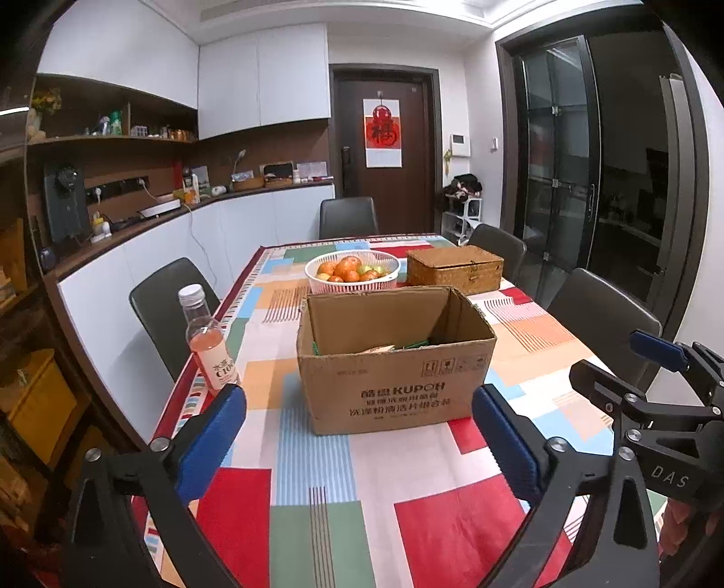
From the lens, the patchwork cloth at (344,489) is about 29 cm away.
The nearer to the camera, of the shut woven wicker box at (455,268) and the open cardboard box at (394,385), is the open cardboard box.
The camera is separated from the pink drink bottle at (209,342) by 38 cm.
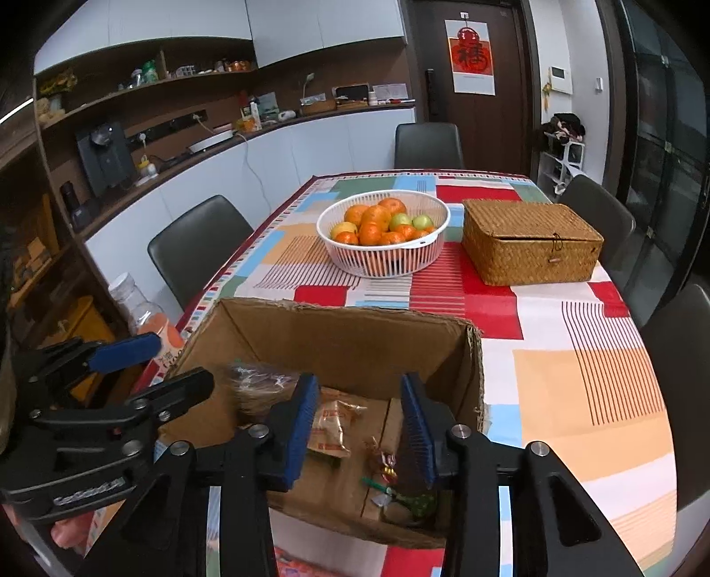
From the lens, the white fruit basket at (383,233) is about 45 cm away.
The nearer to the camera, of the wicker box at (530,239) and the spot at (461,354), is the spot at (461,354).
The camera is separated from the spot at (141,195) by 72 cm.
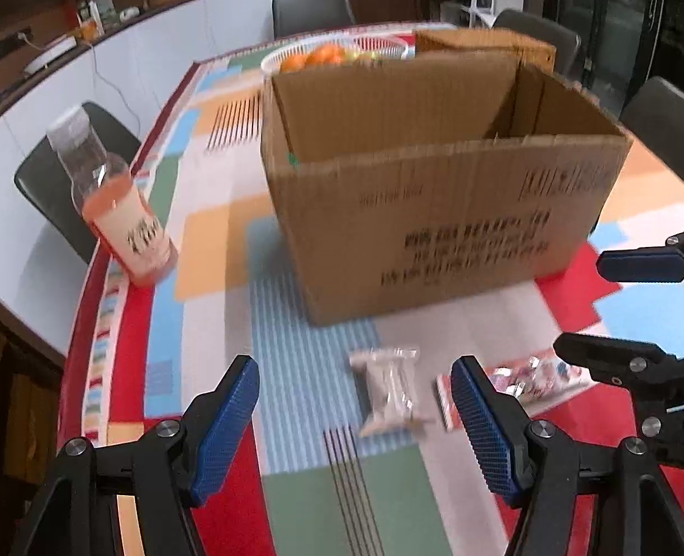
From the lens, the brown cardboard box at (441,194) is about 17 cm away.
The nearer to the camera, of the spot at (530,179) and the spot at (104,428), is the spot at (530,179).
The camera is separated from the spot at (223,282) by 31 cm.
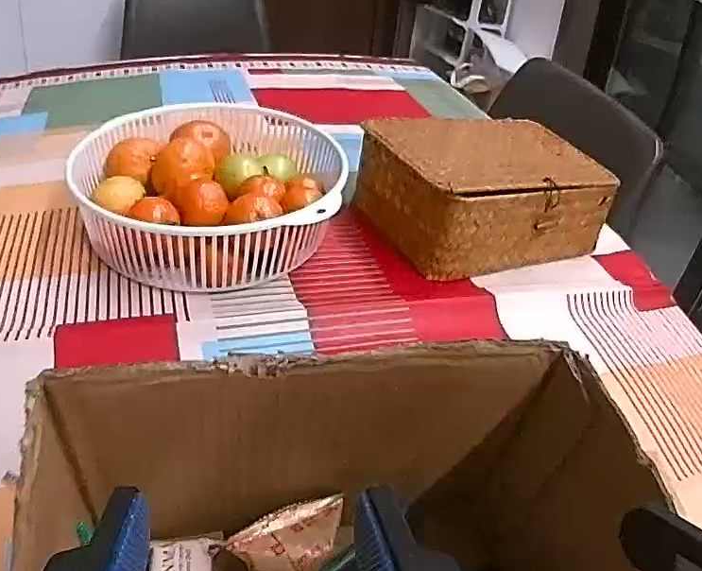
From the lens, the lidded wicker box at (484,194) is about 49 cm away.
The nearer to the camera, of the spot at (108,24) and the open cardboard box at (258,431), is the open cardboard box at (258,431).
The camera is separated from the spot at (294,163) by 60 cm.
